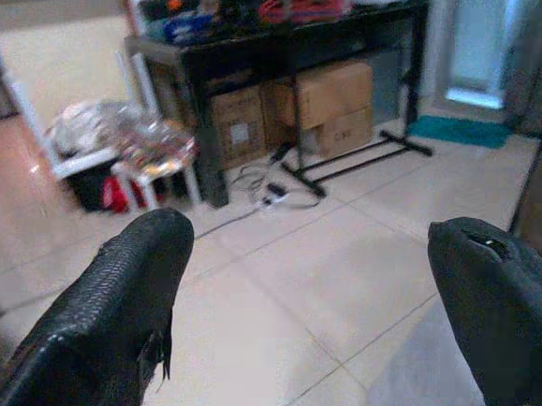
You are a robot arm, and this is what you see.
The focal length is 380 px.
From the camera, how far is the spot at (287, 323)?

roughly 115.2 cm

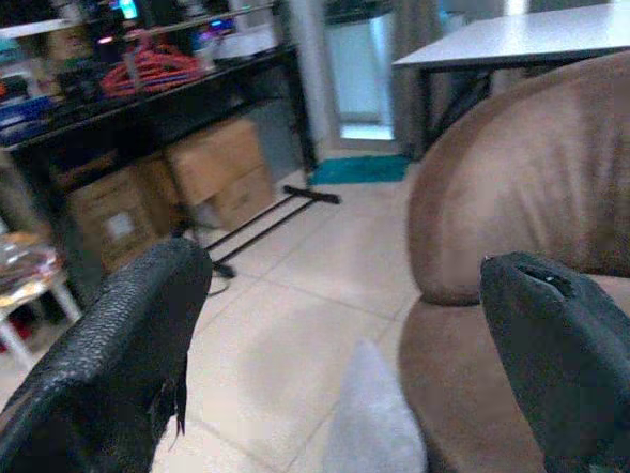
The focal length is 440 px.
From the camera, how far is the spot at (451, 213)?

roughly 73.3 cm

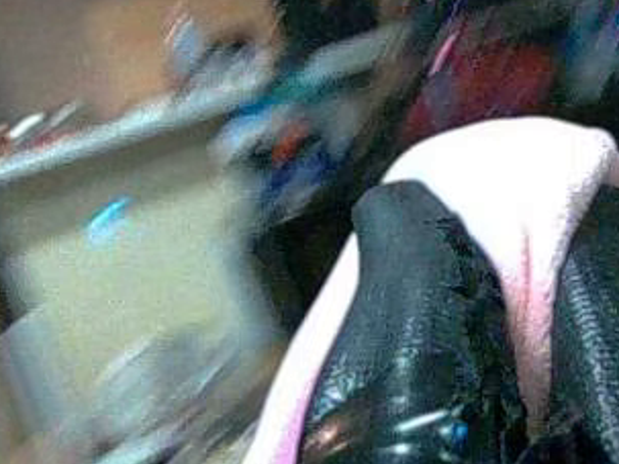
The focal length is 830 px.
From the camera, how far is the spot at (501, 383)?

roughly 6.1 cm

